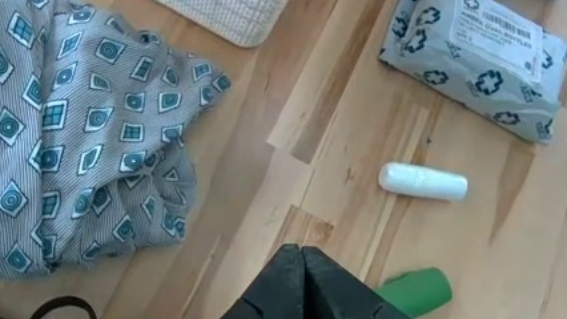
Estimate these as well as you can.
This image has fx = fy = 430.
If the photo is trimmed a little at a time from the top, which of the wipes pack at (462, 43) or the white tube gets cut off first?
The wipes pack.
Which side of the frame should the arm head for if it wants to touch the wipes pack: right or left?
Right.
To extend this photo's scene beyond the wipes pack, continuing away from the gripper, should I add canvas on the left or right edge?
Right.
Would swinging the camera right bring the white tube closer to the middle of the image?
Yes.
Cropping in from just one edge, from which edge, bottom or top, would the white tube survive longer than the wipes pack?
Top.
